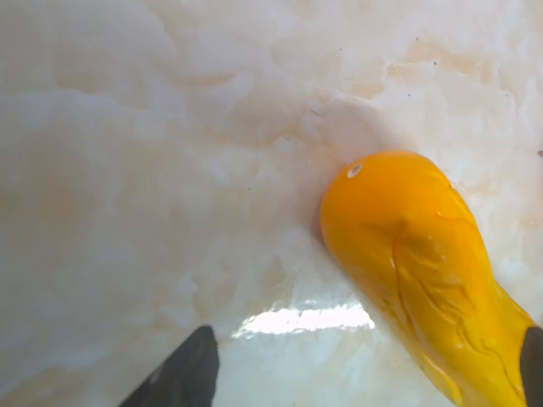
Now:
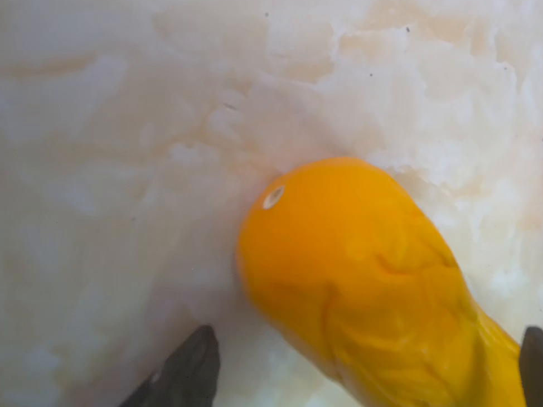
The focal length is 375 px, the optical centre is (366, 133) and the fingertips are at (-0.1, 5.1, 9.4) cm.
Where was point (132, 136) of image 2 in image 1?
[253, 129]
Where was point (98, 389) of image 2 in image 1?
[218, 314]
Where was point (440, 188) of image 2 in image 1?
[458, 185]
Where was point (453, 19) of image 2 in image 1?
[467, 57]
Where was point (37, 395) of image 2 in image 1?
[181, 312]
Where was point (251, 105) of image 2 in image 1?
[328, 112]
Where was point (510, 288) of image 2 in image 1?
[514, 275]
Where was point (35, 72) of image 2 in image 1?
[200, 83]
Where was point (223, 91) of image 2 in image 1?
[311, 102]
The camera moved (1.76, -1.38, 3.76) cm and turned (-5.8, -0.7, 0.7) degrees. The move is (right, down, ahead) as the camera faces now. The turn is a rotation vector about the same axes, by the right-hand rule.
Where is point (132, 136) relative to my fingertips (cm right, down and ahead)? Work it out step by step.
Same point in image 1: (253, 129)
Lens distortion: small
With the camera's turn undone = (253, 129) rotated by (5.8, 0.7, -0.7) degrees = (257, 92)
Parallax in x = 257 - 132 = 125 px
Pixels from centre = 257 - 366 = -109 px
Depth = (focal length × move right - pixels from centre × move ahead) / parallax = (375 × 1.76 - (-109) × 3.76) / 125 = (660 - (-409.84)) / 125 = 1069.84 / 125 = 8.6 cm
Right of the camera = (x - centre x) × depth / focal length = (132 - 366) × 8.6 / 375 = -5.4 cm
Down from the camera = (y - centre y) × depth / focal length = (136 - 133) × 8.6 / 375 = 0.1 cm
Offset = (right, down, depth) - fingertips = (-5.4, 0.1, 8.6) - (-0.1, 5.1, 9.4) = (-5.3, -5.0, -0.8) cm
Is that point where the fingertips would close? no
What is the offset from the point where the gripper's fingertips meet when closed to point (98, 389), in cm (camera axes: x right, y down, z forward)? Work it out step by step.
Same point in image 1: (218, 314)
Lens distortion: small
With the camera's turn undone = (218, 314) rotated by (5.8, 0.7, -0.7) degrees = (231, 270)
Parallax in x = 231 - 98 = 133 px
Pixels from centre = 231 - 366 = -135 px
Depth = (focal length × move right - pixels from centre × move ahead) / parallax = (375 × 1.76 - (-135) × 3.76) / 133 = (660 - (-507.6)) / 133 = 1167.6 / 133 = 8.8 cm
Right of the camera ≈ -6.3 cm
Down from the camera ≈ 5.6 cm
Offset = (right, down, depth) - fingertips = (-6.3, 5.6, 8.8) - (-0.1, 5.1, 9.4) = (-6.2, 0.5, -0.6) cm
Is that point where the fingertips would close? no
